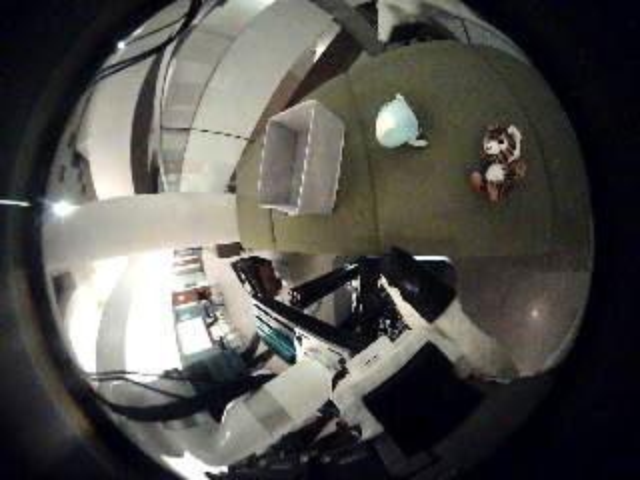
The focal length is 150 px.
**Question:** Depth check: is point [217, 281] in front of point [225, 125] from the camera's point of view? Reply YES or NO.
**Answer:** NO

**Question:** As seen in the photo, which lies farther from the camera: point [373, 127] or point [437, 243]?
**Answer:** That would be point [373, 127].

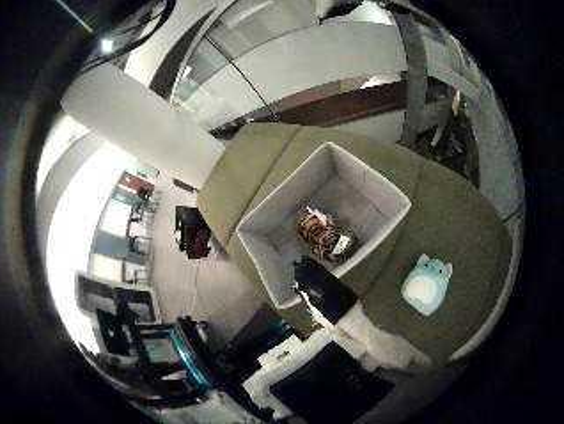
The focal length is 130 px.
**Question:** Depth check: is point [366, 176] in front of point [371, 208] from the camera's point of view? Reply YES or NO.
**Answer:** YES

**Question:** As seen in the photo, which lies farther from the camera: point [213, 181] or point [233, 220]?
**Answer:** That would be point [213, 181].

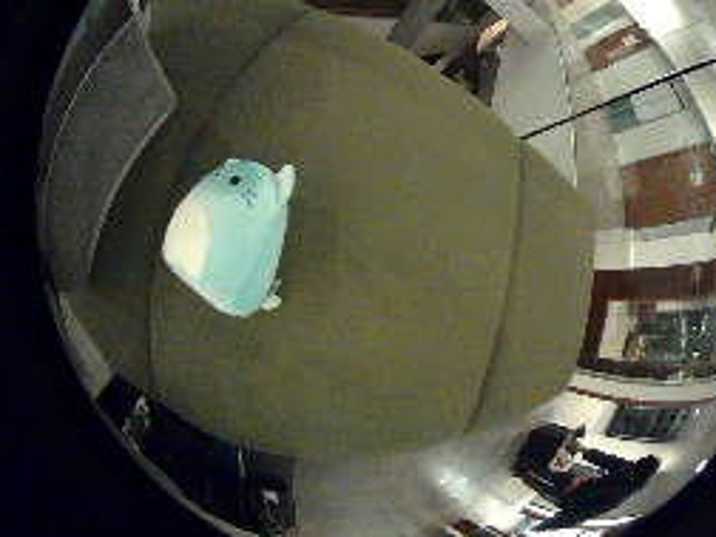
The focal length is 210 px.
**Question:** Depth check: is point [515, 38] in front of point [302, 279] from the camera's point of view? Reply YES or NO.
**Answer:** NO

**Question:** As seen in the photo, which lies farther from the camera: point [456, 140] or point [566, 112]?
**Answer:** That would be point [566, 112].

